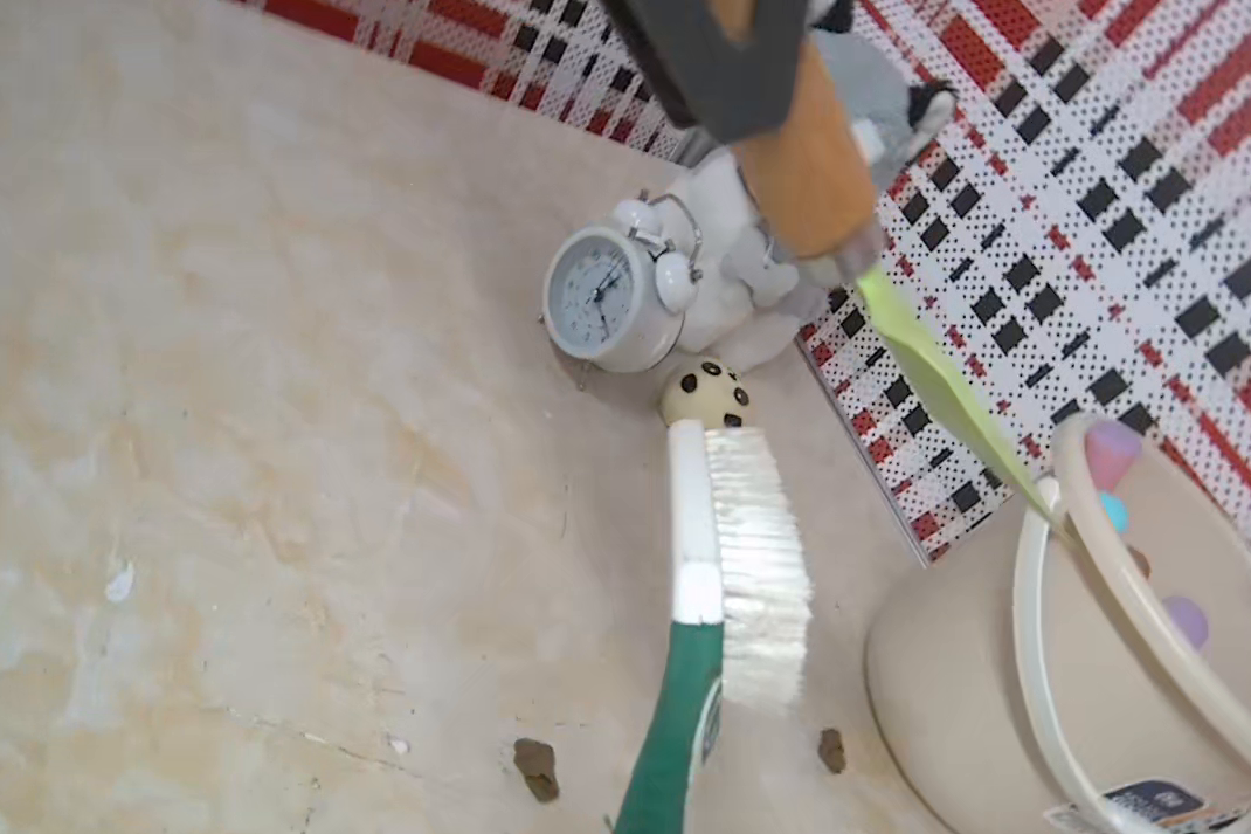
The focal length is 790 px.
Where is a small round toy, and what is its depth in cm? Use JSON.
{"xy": [707, 397], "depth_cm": 51.9}
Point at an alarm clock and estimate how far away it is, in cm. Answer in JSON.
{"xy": [622, 269], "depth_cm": 47.2}
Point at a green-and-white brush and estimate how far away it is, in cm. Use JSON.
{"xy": [739, 562], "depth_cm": 16.2}
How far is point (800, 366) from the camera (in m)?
0.698
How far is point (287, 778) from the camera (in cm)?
29.2
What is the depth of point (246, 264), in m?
0.415
